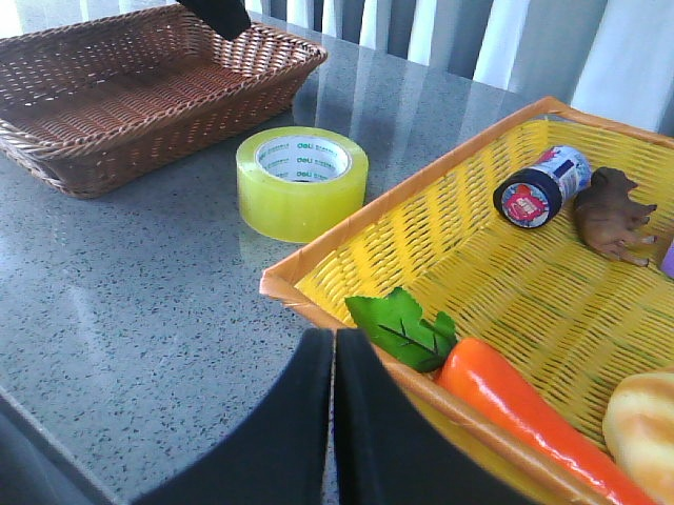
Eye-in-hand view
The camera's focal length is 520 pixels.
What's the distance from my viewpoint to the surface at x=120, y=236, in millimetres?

408 mm

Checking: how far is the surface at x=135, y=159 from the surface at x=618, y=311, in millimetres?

400 mm

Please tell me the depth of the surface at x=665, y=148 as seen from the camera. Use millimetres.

465 mm

